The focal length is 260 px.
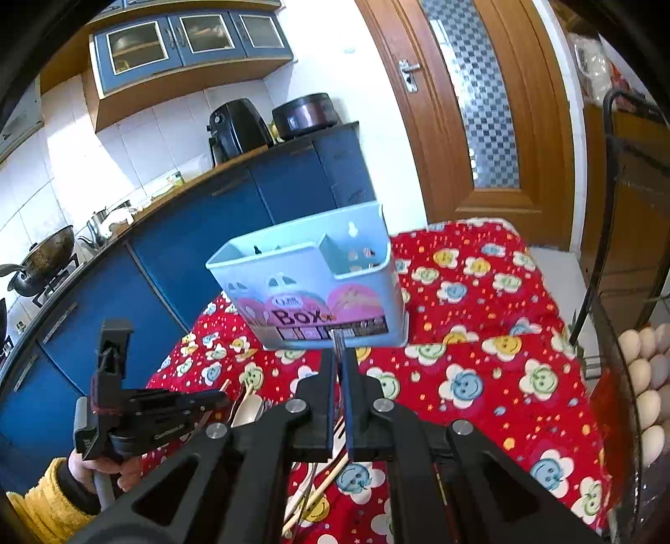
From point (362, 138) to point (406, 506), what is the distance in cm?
152.1

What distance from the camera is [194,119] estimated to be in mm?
959

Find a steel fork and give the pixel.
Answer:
(338, 339)

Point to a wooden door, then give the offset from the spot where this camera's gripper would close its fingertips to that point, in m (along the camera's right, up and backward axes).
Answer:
[494,105], offset (0.722, 0.883, -0.640)

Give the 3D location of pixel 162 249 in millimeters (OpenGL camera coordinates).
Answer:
(-472, 113, -577)

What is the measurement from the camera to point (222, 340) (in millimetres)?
379

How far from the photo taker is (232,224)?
2.472ft

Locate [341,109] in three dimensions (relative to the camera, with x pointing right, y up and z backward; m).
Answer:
(0.031, 1.020, -1.179)

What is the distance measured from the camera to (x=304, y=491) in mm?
161

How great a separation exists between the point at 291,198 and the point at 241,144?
33.1 cm

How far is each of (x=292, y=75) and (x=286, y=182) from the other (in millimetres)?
915

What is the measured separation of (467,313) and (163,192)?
1.132 meters

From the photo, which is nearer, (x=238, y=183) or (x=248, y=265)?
(x=248, y=265)

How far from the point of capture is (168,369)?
0.345 metres

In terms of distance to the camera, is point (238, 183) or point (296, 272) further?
point (238, 183)

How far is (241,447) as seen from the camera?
0.211 feet

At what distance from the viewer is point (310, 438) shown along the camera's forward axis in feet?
0.228

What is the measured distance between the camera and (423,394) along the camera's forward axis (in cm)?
20.0

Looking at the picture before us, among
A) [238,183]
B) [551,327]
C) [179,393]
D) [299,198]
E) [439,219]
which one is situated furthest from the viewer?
[439,219]
